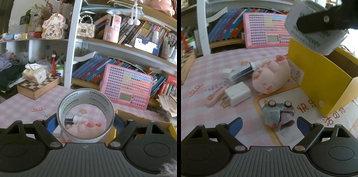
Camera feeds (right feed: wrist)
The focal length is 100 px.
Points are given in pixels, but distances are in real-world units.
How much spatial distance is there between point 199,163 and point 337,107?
26.6 cm

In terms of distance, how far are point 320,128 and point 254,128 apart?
0.135m

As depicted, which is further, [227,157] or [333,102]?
[333,102]

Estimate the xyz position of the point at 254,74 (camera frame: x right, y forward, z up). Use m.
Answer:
(-0.035, 0.232, 0.032)

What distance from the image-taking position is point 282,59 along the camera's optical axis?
238 mm

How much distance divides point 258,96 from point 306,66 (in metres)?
0.146

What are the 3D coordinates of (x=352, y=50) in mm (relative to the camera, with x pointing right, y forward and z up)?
(1261, 1077, 610)

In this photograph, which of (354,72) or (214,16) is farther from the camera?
(214,16)

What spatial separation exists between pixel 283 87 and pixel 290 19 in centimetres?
20.1

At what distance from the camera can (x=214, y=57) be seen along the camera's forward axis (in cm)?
42.2

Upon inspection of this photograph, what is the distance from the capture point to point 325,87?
0.199m

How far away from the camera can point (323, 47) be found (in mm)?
98

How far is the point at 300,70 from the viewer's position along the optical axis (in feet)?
0.899

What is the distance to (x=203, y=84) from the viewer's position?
0.273 meters

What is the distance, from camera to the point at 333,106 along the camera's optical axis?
18.4 centimetres

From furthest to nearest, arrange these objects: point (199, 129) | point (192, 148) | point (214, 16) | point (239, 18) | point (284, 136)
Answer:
point (239, 18)
point (214, 16)
point (284, 136)
point (199, 129)
point (192, 148)

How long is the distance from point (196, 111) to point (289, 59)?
0.303 metres

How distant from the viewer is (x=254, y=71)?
0.241 meters

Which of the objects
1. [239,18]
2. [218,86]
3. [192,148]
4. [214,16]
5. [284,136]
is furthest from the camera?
[239,18]

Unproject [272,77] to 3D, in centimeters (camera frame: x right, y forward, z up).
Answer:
(0.6, 22.7, 2.6)

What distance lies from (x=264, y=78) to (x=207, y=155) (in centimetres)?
19.1

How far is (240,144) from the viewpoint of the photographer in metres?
0.062

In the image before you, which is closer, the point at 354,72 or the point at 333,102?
the point at 333,102
